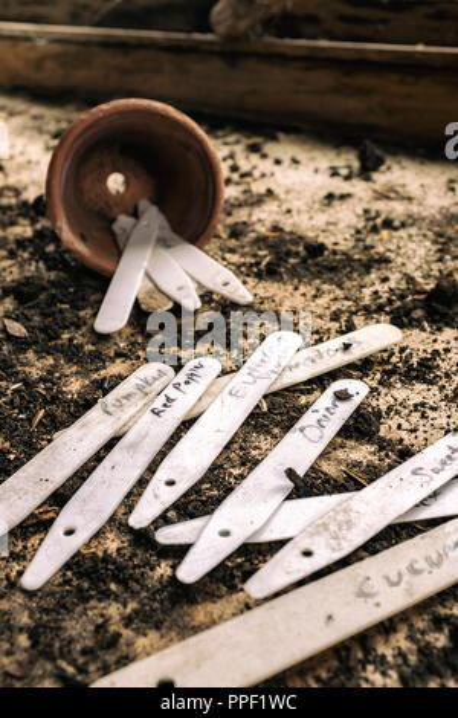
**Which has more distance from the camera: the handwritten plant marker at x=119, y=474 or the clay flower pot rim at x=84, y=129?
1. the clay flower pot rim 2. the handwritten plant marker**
1

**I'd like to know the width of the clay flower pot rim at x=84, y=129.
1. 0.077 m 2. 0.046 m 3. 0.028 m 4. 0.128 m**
1

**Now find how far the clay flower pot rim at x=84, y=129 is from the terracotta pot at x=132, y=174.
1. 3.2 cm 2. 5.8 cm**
2

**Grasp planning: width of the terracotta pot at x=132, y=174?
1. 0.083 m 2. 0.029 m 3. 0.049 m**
1

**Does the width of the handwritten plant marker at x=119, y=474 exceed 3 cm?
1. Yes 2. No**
2

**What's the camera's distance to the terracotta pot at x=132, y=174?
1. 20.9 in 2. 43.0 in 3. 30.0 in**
1

